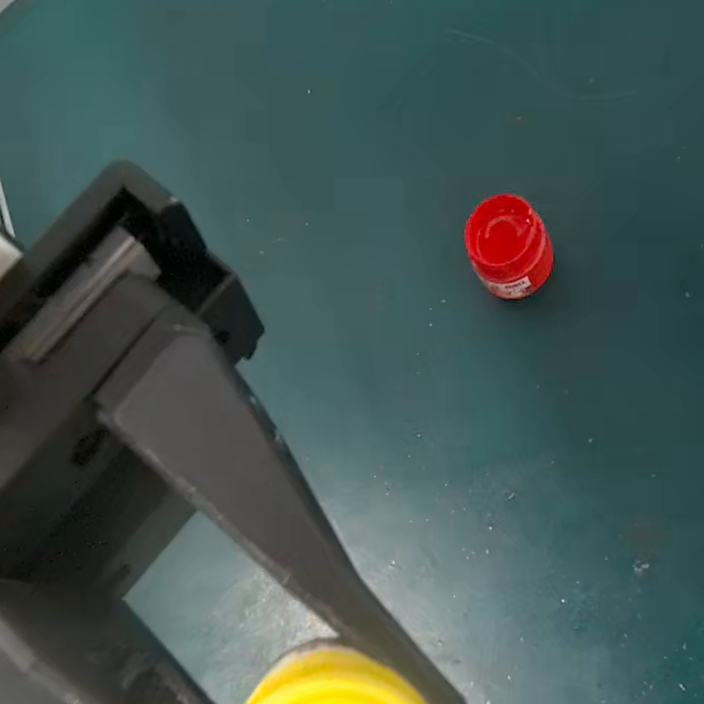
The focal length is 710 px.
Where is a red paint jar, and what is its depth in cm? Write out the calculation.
Location: (506, 237)
Endpoints: (470, 262), (545, 232)
Span in pixels = √((545 - 470)² + (262 - 232)²) = 81 px
Physical span ≈ 3.2 cm
Distance = focal length · physical span / span in pixels = 710 · 3.2 / 81 = 28.0 cm
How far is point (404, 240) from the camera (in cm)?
35.3
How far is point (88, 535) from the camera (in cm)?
13.2
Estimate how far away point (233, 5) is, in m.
0.43
